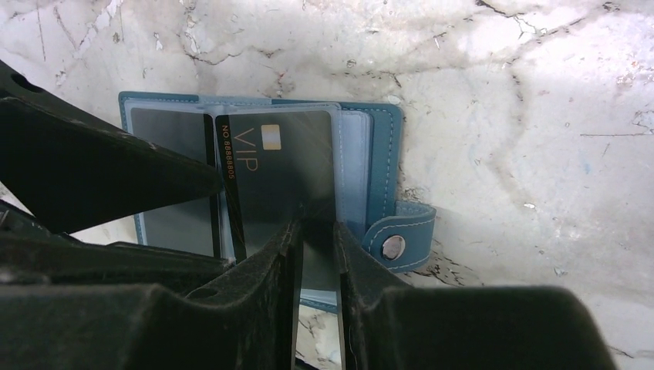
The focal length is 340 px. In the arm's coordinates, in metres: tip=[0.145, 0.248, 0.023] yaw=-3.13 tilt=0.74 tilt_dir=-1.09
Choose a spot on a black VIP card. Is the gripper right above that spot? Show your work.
Black VIP card: at (275, 153)
Where the gripper would land: (320, 227)
Error right in the picture ≈ -0.020 m
Error up in the picture ≈ 0.033 m
Picture right, in the arm's axes = (cos(yaw), sin(yaw)) = (cos(-3.13), sin(-3.13)) = (-1.000, -0.012)
Picture up, in the arm's axes = (-sin(yaw), cos(yaw)) = (0.012, -1.000)
Move = error right × picture right + error up × picture up = -0.020 × (-1.000, -0.012) + 0.033 × (0.012, -1.000) = (0.020, -0.033) m
Target = tip + move = (0.145, 0.248) + (0.020, -0.033) = (0.165, 0.215) m
Length of the move = √(0.020² + (-0.033)²) = 0.039 m
Lined up (within 0.02 m)? 0.039 ≥ 0.02, so no
